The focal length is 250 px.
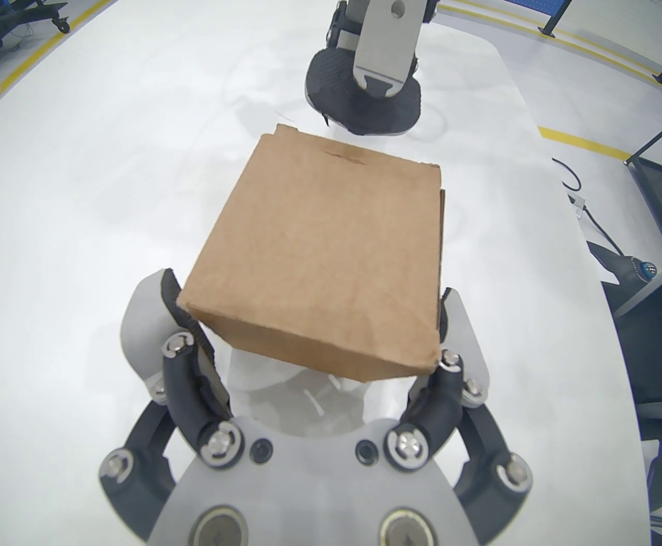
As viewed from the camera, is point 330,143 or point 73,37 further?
point 73,37

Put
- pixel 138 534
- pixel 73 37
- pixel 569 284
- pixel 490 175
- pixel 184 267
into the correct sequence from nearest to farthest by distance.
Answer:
pixel 138 534 < pixel 184 267 < pixel 569 284 < pixel 490 175 < pixel 73 37

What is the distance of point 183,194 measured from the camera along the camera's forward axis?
18.1cm

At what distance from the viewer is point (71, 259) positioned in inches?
5.91

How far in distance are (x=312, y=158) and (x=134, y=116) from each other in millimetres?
213

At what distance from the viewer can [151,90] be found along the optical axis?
8.89 inches

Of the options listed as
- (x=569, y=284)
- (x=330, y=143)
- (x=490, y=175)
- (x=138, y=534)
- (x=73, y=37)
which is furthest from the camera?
(x=73, y=37)

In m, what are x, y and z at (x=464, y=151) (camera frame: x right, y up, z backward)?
(0.151, 0.128, -0.245)

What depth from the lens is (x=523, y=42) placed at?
1857mm

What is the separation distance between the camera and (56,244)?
153mm

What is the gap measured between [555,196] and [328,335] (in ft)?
1.013

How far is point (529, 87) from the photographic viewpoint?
4.934ft

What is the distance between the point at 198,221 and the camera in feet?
0.568

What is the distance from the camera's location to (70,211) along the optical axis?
0.164 meters

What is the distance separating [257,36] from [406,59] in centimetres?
30.8

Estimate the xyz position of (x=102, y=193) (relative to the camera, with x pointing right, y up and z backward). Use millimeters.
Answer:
(-156, 62, -173)

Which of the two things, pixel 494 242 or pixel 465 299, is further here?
pixel 494 242

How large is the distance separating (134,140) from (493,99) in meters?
0.413

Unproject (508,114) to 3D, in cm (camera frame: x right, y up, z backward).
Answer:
(24.1, 20.6, -29.3)

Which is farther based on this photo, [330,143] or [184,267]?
[184,267]

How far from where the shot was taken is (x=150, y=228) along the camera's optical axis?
0.166 metres

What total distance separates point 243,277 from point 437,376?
0.068m

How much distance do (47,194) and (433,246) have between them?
0.258 metres
